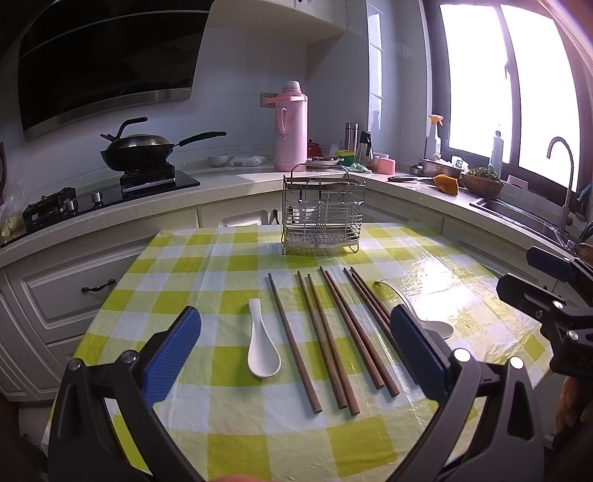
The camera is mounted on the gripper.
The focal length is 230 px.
Compute the depth of the point at (237, 119) in camera coordinates. I need it in cm.
109.9 cm.
Could you estimate how far the point at (362, 395) is from the camera? I need it in cm.
19.5 cm.
Compared with the point at (265, 366), is the point at (115, 322) farther from the camera? True or false?
True.
Distance from camera: which is greater, the point at (197, 400) or the point at (347, 191)?
The point at (347, 191).
Give the depth of the point at (397, 134) relative to the camera. I need it in cm.
114.8 cm.
Tell me the distance between the point at (115, 322) and the point at (362, 395). I need it in cm.
35.4 cm.
